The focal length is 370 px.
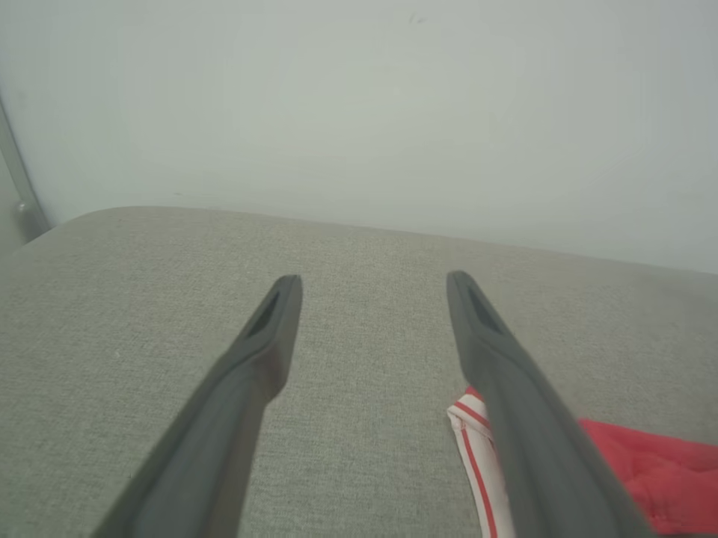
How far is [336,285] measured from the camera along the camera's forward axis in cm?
36.1

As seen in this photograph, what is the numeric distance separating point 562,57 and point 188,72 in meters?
0.57

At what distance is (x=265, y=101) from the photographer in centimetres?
58.7

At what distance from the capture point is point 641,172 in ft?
1.90

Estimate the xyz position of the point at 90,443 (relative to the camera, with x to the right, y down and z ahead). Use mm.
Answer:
(-155, 101, 223)

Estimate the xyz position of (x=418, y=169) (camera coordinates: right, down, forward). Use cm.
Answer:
(10.1, -17.2, 61.6)

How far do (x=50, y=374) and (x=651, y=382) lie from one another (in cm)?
44.9

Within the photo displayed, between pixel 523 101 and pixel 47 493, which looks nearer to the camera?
pixel 47 493

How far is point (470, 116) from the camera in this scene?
1.841ft

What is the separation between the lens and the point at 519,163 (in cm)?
59.2

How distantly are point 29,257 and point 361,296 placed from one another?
0.34 m

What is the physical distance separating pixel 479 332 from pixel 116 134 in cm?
76.4

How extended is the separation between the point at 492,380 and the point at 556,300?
34.6cm

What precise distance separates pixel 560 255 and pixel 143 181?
0.71 meters

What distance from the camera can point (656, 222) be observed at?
2.043ft

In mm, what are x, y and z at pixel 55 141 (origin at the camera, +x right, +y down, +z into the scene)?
(-539, -227, 675)

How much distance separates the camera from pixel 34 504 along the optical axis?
0.639 ft

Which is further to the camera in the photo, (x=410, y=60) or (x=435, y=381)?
(x=410, y=60)

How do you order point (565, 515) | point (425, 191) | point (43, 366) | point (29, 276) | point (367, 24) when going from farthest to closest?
point (425, 191) > point (367, 24) > point (29, 276) > point (43, 366) > point (565, 515)

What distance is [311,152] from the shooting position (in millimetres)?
624

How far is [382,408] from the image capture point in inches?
9.85

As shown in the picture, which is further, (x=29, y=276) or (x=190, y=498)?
(x=29, y=276)

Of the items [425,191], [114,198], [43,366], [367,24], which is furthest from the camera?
[114,198]
